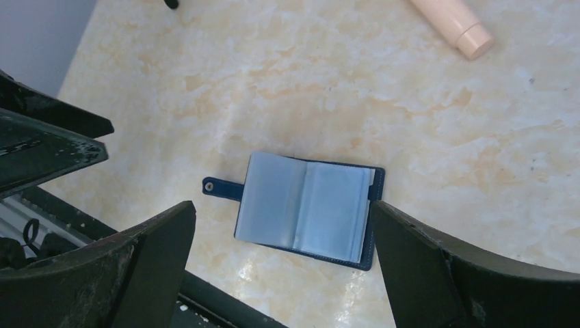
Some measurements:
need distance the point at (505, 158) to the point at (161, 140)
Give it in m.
Around 0.423 m.
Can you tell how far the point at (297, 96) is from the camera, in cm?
Around 36.3 cm.
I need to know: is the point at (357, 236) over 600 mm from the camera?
No.
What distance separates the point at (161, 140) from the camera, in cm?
Around 43.5 cm.
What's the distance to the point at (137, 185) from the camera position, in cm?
Around 43.4 cm.
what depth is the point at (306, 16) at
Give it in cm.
Around 38.4 cm.
